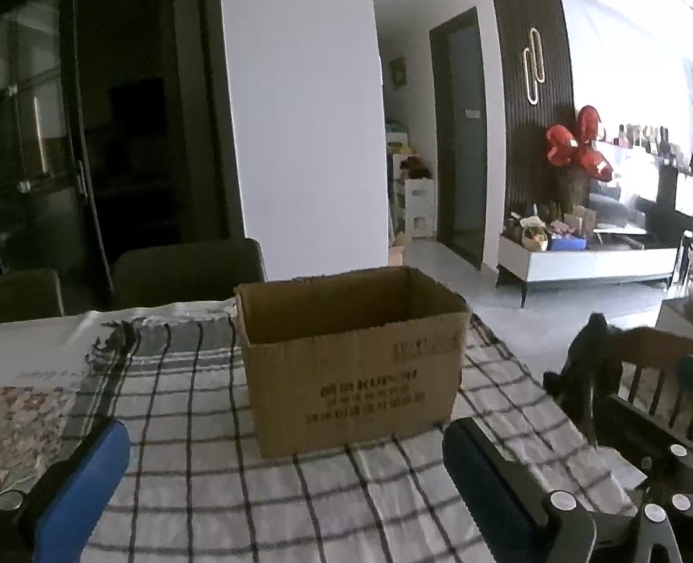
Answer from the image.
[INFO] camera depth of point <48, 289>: 72 centimeters
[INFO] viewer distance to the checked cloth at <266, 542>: 28 centimeters
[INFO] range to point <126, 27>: 120 centimeters
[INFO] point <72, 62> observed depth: 114 centimeters
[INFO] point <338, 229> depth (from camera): 155 centimeters
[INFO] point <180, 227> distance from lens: 159 centimeters
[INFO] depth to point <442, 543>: 28 centimeters
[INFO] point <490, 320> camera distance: 219 centimeters
